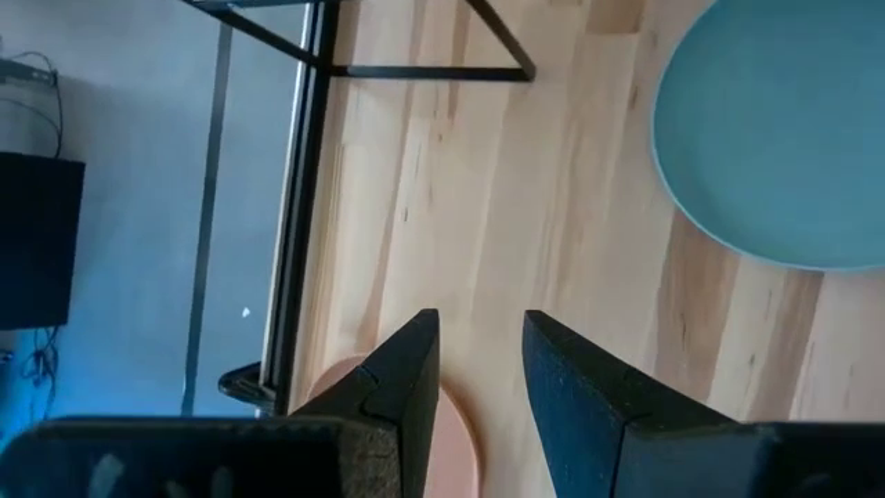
In this image, is the peach plate at pixel (450,441) less than 430 millimetres from the tips of the fingers? (Y/N)
Y.

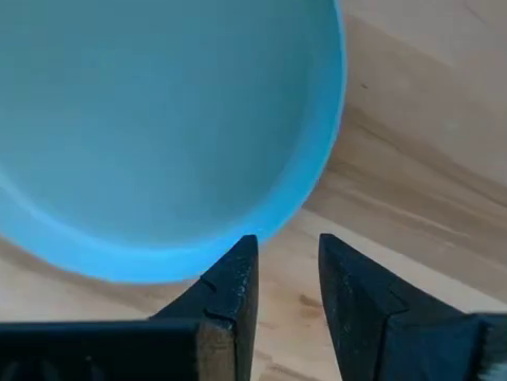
In this image, is the pale blue-green plate at pixel (124,128) less than 50 millimetres from the tips of the fingers? (Y/N)
N.

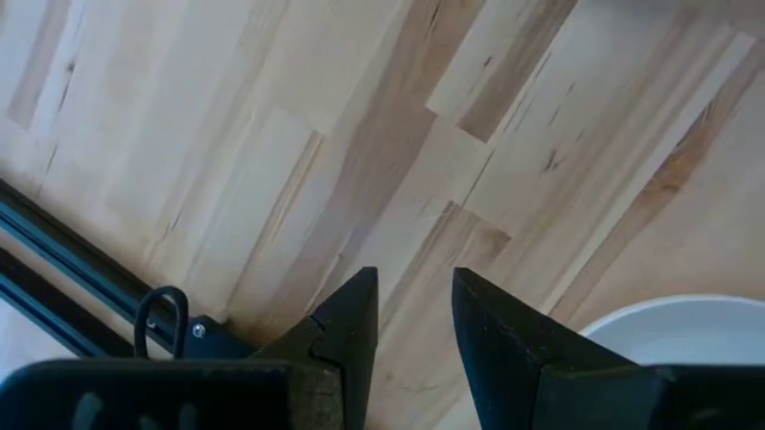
In this image, is the cream-white plate at pixel (681,329) less than 130 millimetres from the tips of the fingers? (Y/N)
N.

